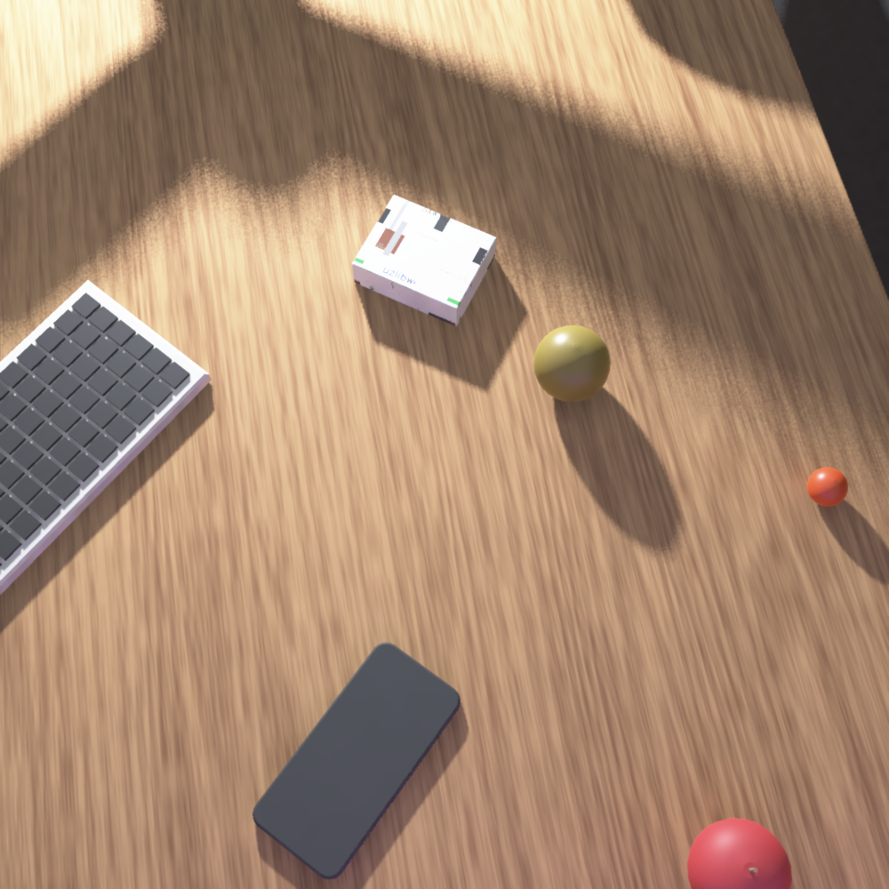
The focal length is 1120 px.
please estimate depth for the box located at <424, 260>
[meters]
0.862 metres

What's the depth to the phone located at <356, 760> in meters?
0.738 metres

Camera distance of the spot at pixel <570, 51> in meters?
0.976 metres

Quick check: how far is the box located at <424, 260> from the phone located at <356, 760> in meters?
0.375 metres

Can you tell me which is farther away, the ball located at <572, 364> or the spot at pixel <188, 83>?
the spot at pixel <188, 83>

